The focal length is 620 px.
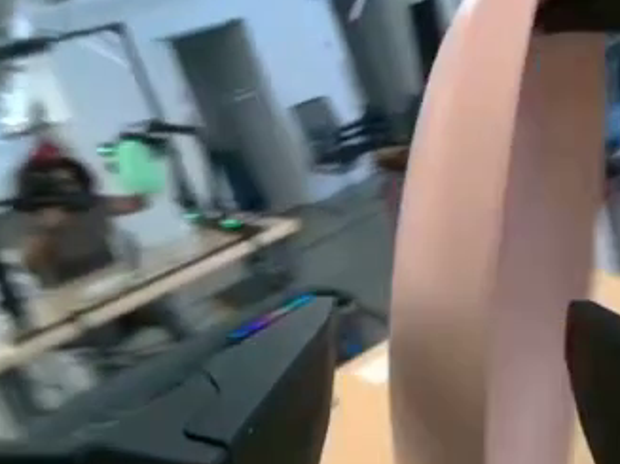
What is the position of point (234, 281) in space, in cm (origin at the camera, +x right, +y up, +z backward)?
(-33.0, -22.2, -285.7)

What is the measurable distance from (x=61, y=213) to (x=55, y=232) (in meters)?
0.094

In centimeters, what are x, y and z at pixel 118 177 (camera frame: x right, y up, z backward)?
(-90.1, 26.5, -309.5)

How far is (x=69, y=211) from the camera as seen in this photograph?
2.894 metres

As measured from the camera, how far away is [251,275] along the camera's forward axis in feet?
9.367

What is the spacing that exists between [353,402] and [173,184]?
7.101 ft

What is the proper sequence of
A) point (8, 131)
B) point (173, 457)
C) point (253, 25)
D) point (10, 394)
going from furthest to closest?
1. point (253, 25)
2. point (8, 131)
3. point (10, 394)
4. point (173, 457)

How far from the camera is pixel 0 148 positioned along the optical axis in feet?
12.530

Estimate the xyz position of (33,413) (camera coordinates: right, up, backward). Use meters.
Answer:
(-1.016, -0.677, -2.454)

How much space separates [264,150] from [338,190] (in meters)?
0.662

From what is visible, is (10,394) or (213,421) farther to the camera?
(10,394)

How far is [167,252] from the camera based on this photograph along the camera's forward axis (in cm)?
278.9

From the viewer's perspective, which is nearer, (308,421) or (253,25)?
(308,421)

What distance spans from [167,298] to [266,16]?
2794mm

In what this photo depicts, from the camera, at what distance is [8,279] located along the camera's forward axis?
283.3cm

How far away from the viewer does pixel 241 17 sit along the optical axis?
4.728 m

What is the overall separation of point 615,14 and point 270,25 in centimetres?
484.1

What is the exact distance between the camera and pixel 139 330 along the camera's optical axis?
278.4cm

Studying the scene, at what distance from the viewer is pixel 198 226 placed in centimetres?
311.1

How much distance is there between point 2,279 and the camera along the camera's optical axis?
2812 mm

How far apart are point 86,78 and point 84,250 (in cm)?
147.3

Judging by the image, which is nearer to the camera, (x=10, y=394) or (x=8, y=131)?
(x=10, y=394)

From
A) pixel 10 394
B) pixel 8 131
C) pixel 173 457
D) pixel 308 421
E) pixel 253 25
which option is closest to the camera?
pixel 173 457
